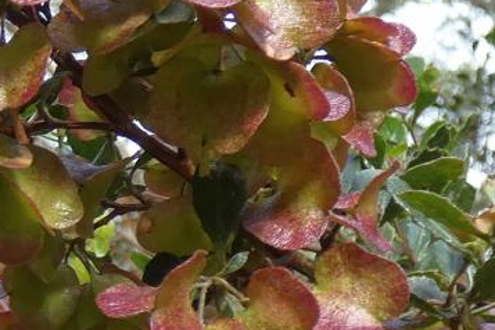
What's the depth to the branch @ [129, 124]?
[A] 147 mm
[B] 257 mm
[B]

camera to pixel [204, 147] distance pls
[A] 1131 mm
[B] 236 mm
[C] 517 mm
[B]

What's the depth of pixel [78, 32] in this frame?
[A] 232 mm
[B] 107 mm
[A]

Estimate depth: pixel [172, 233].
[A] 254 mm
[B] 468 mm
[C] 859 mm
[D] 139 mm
[A]

